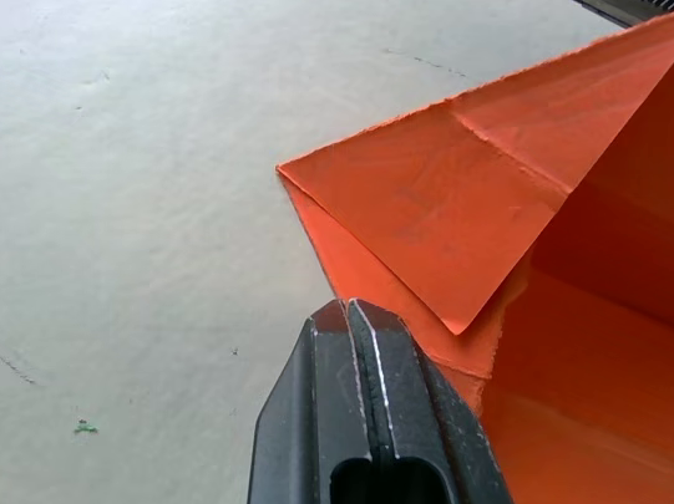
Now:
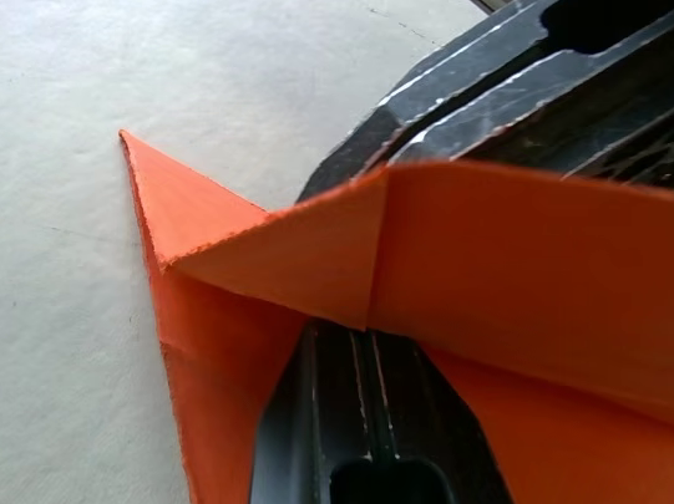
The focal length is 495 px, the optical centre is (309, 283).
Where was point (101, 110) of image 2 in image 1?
[165, 209]
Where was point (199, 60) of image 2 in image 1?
[239, 142]
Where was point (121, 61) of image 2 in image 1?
[172, 159]
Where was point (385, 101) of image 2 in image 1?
moved
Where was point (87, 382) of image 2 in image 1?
[202, 459]
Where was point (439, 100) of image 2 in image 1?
moved
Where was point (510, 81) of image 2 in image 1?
moved
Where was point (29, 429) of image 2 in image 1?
out of view
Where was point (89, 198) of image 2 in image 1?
[171, 294]
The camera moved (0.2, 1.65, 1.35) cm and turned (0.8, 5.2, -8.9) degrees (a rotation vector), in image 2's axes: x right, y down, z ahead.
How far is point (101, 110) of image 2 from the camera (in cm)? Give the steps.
Same point in image 1: (165, 209)
Lens distortion: small
Without the rotation = (165, 209) rotated by (-0.8, -5.2, 8.9) degrees = (129, 188)
Disparity in y = 188 − 110 = 78 px
Pixels from centre = 188 − 283 = -95 px
Depth = (focal length × move down − pixels from centre × move ahead) / disparity = (495 × 1.65 − (-95) × 1.35) / 78 = (816.75 − (-128.25)) / 78 = 945 / 78 = 12.1 cm
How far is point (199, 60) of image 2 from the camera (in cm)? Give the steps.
Same point in image 1: (239, 142)
Lens distortion: small
Without the rotation = (239, 142) rotated by (-0.8, -5.2, 8.9) degrees = (216, 135)
Disparity in y = 135 − 60 = 75 px
Pixels from centre = 135 − 283 = -148 px
Depth = (focal length × move down − pixels from centre × move ahead) / disparity = (495 × 1.65 − (-148) × 1.35) / 75 = (816.75 − (-199.8)) / 75 = 1016.55 / 75 = 13.6 cm
